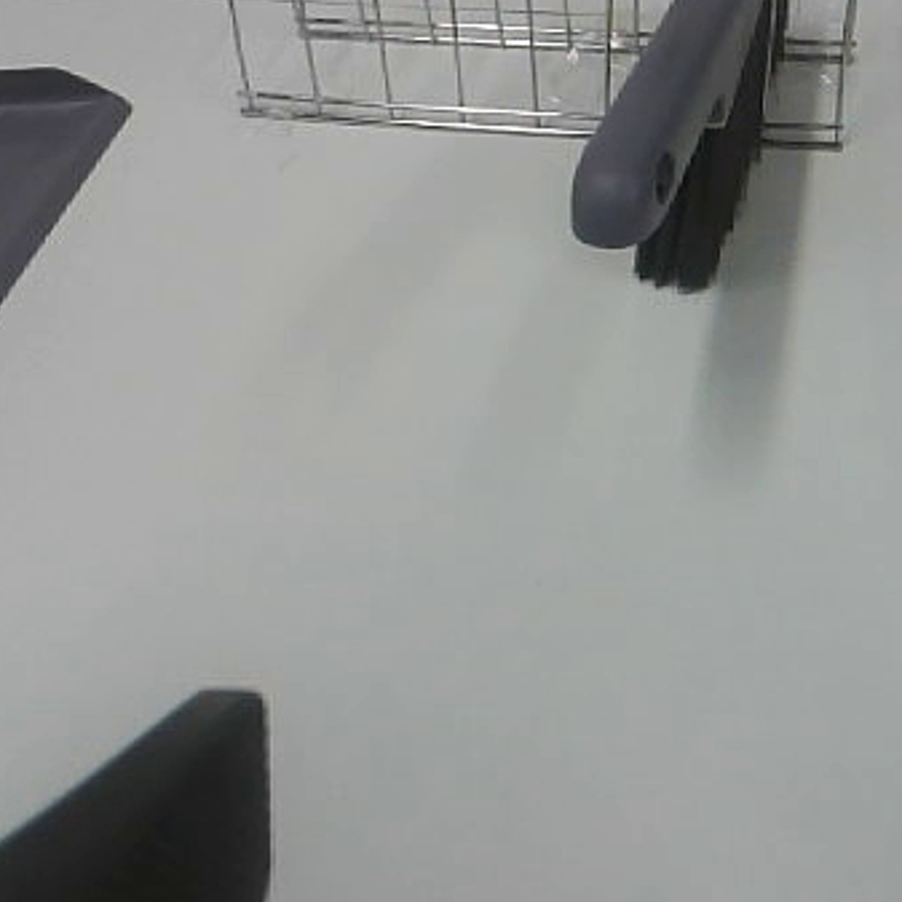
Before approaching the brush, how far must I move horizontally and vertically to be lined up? right by 1.0 inches; up by 0.8 inches
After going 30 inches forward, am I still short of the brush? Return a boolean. false
